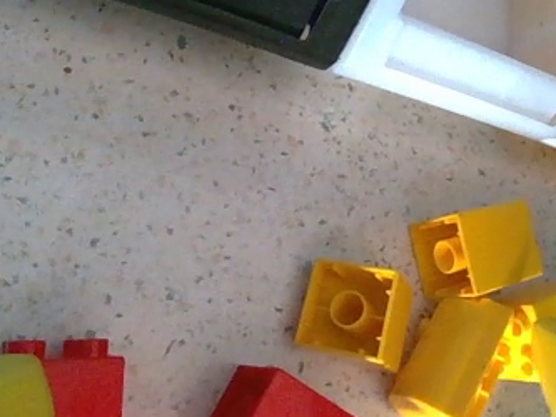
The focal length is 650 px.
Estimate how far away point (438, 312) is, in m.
0.25
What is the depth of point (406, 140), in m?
0.28
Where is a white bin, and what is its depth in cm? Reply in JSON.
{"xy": [515, 9], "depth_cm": 32.9}
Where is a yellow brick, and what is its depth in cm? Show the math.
Pixel: (354, 312)
Opposite edges: (306, 298), (407, 324)
Span in the image = √((407 - 306)² + (324 - 298)²) = 104 px
Physical span ≈ 3.7 cm
Distance from the camera = focal length · physical span / span in the image = 650 · 3.7 / 104 = 23.1 cm
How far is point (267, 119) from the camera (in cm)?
24.8
